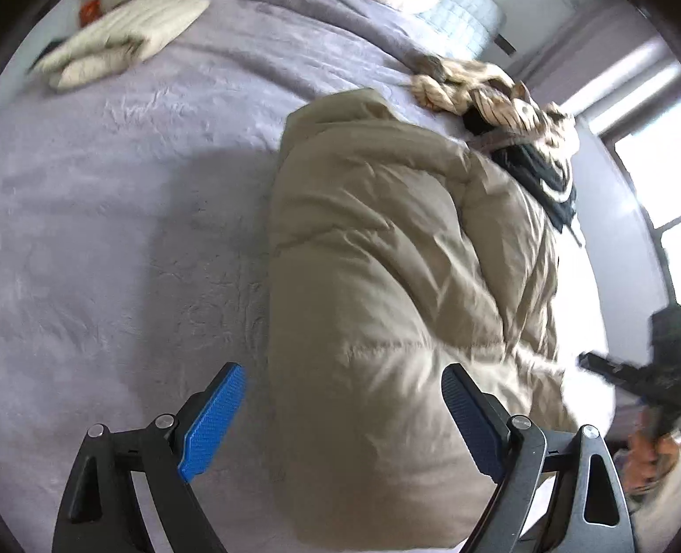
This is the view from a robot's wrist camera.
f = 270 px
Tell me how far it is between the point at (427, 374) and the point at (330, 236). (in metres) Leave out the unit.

0.108

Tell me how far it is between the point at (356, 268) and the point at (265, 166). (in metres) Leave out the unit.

0.173

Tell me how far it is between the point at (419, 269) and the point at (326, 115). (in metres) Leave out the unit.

0.191

